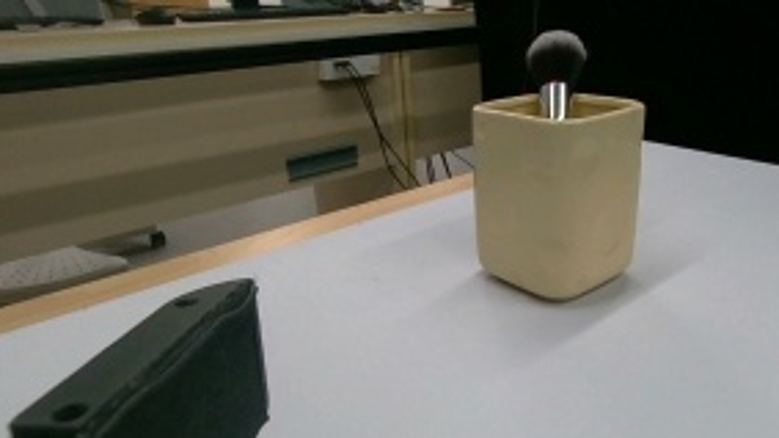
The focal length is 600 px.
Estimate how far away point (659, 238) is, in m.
0.449
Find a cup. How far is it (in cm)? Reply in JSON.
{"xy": [557, 191], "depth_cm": 32.5}
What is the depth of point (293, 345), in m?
0.326
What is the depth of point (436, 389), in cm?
28.6
